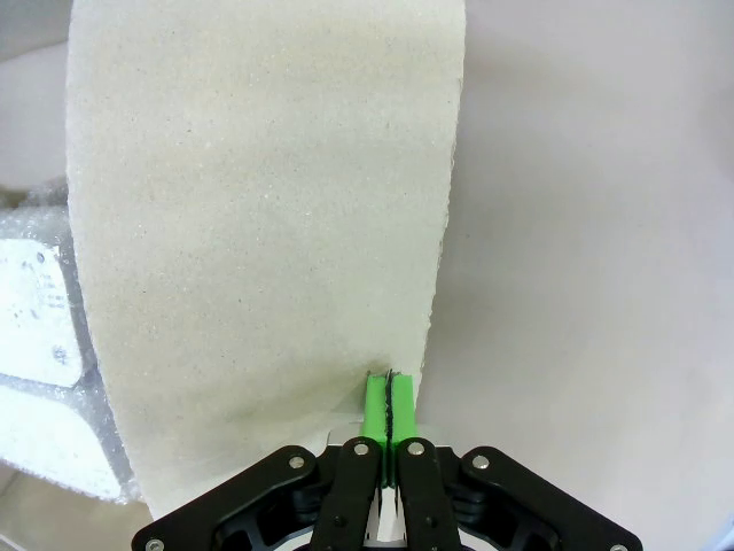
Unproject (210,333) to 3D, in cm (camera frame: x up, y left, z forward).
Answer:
(-1.4, 4.5, 11.2)

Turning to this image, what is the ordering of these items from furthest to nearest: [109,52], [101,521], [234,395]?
[101,521]
[234,395]
[109,52]

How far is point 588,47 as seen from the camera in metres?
0.14

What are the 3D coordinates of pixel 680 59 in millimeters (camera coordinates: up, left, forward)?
(110, -151, 137)

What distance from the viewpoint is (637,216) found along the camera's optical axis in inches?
6.67

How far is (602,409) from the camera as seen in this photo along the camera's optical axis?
0.21 meters

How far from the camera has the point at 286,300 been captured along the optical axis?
0.399ft

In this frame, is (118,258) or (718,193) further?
(718,193)

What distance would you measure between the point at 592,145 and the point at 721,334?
154 mm

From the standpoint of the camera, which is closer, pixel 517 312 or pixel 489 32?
pixel 489 32

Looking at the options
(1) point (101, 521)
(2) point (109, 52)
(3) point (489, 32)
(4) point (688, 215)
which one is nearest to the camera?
(2) point (109, 52)

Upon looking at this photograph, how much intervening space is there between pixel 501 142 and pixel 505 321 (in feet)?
0.28

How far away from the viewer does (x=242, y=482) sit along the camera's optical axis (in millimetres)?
89

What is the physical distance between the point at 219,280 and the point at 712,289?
248 millimetres

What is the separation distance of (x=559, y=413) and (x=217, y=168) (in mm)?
214

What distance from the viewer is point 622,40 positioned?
139 mm

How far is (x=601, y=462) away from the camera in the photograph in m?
0.23

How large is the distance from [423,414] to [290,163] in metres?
0.16

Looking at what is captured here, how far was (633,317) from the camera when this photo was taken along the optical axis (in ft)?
0.62

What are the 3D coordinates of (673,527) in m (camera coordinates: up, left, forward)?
(-0.223, -0.282, 0.258)

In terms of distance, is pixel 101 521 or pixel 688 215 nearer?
pixel 688 215

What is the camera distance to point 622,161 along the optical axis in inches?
6.33

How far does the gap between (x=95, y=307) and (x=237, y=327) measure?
1.64 inches
